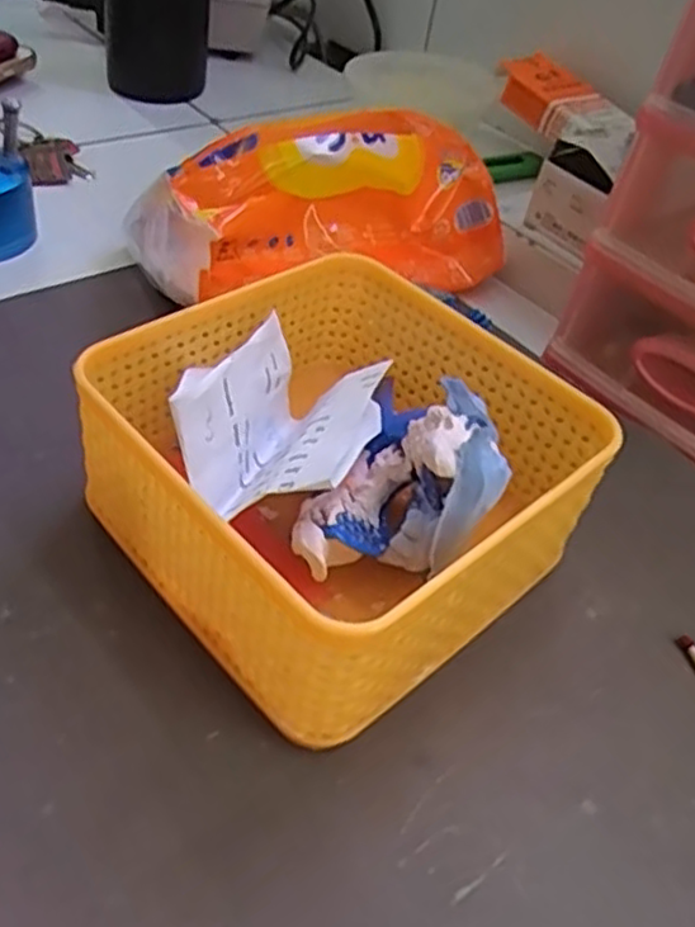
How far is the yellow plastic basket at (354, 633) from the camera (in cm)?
27.2
